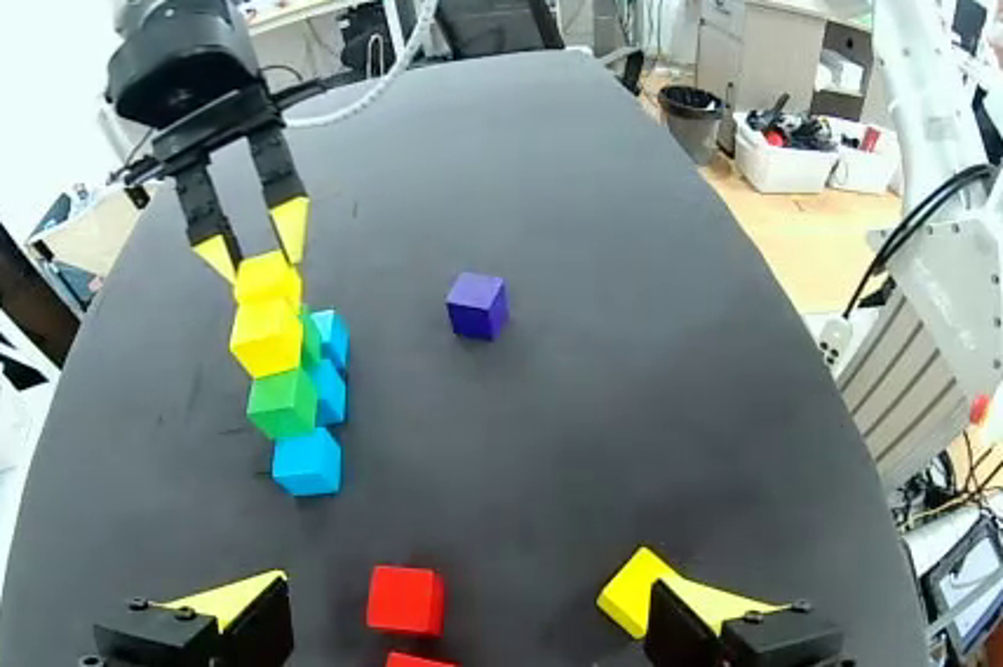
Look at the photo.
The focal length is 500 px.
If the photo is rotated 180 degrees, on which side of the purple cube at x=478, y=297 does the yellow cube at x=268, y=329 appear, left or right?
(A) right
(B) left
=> (A) right
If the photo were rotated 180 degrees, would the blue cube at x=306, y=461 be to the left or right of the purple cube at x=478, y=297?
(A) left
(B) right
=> (B) right
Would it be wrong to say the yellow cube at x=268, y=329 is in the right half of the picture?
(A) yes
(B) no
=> (A) yes
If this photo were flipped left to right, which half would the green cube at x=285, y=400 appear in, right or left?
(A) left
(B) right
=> (B) right
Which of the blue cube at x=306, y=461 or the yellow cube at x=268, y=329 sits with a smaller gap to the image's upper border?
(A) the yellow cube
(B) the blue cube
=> (A) the yellow cube
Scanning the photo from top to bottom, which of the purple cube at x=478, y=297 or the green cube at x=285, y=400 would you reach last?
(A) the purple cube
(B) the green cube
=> (B) the green cube
